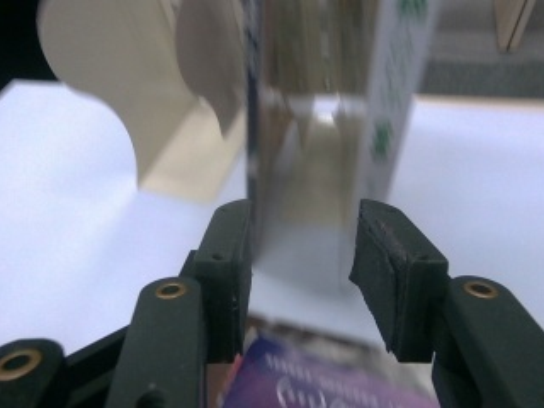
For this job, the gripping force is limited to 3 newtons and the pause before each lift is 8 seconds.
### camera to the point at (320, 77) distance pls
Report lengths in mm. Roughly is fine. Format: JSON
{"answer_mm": 355}

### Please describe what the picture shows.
The picture shows a dark two-jawed gripper above a white surface, with a blurry upright transparent object ahead, a cream-coloured curved-edged item to the left, and a purple printed item below.

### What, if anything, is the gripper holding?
The gripper does not appear to be holding anything, as its jaws are open.

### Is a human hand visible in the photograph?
No, there is no human hand visible in the photograph.

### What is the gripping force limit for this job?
The gripping force limit is 3 newtons.

